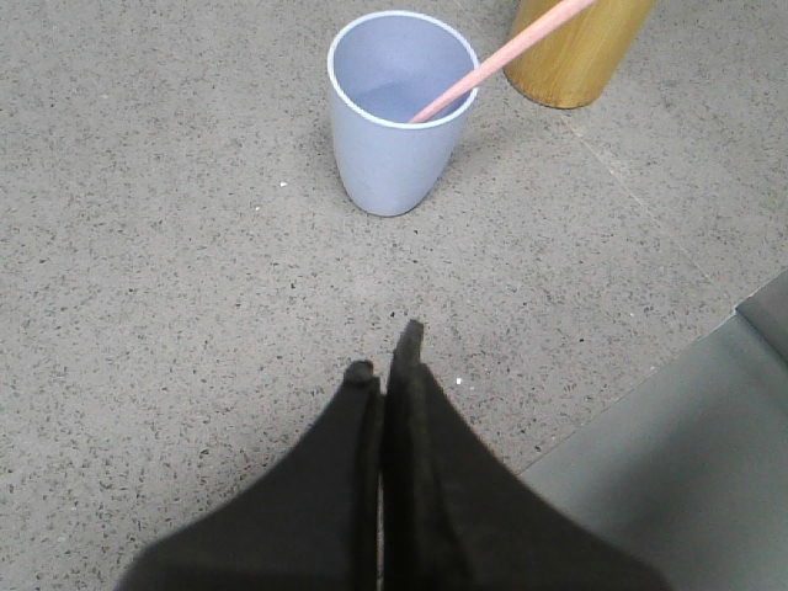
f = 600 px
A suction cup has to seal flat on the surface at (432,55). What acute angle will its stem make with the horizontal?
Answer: 5°
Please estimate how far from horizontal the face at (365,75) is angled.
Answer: 90°
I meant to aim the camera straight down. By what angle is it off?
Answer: 25°
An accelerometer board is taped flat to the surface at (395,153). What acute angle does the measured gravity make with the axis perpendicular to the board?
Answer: 82°
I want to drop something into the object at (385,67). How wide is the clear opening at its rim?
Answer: 3 in
